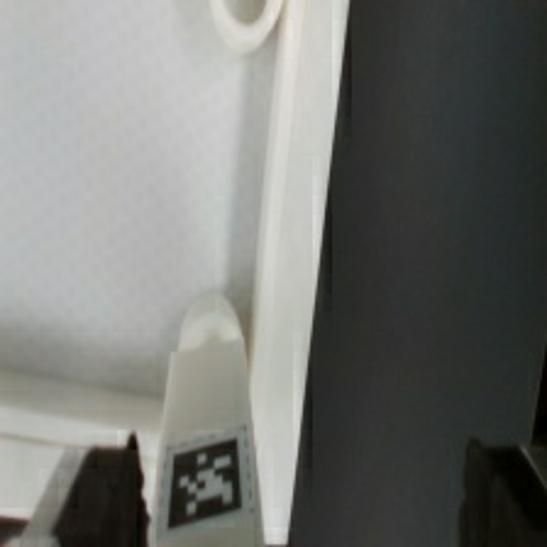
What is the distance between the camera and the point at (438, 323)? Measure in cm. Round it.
Approximately 23 centimeters
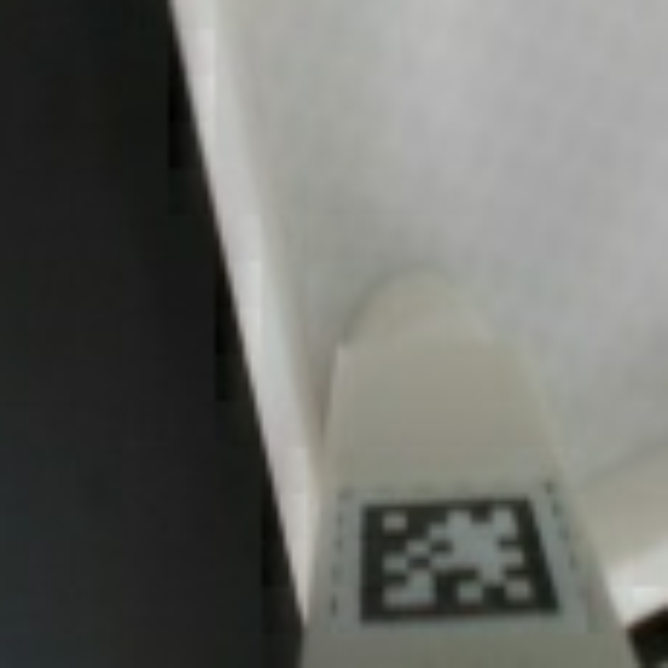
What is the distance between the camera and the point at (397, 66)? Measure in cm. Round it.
Approximately 18 centimeters
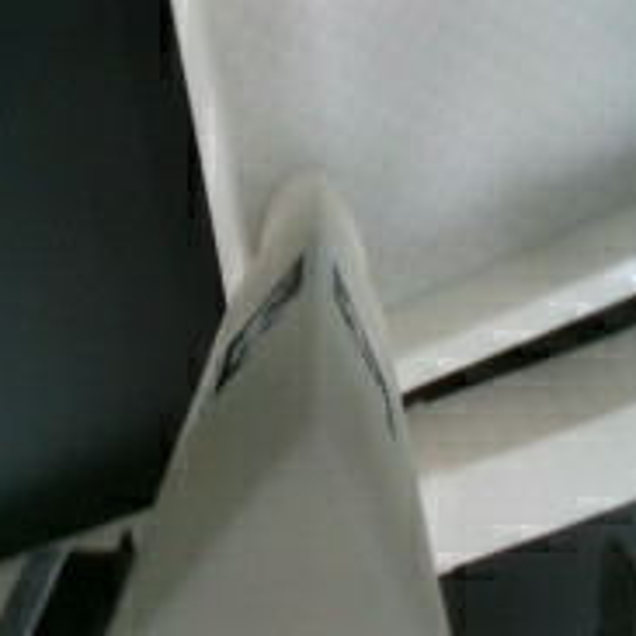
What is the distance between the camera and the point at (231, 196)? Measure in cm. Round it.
Approximately 16 centimeters
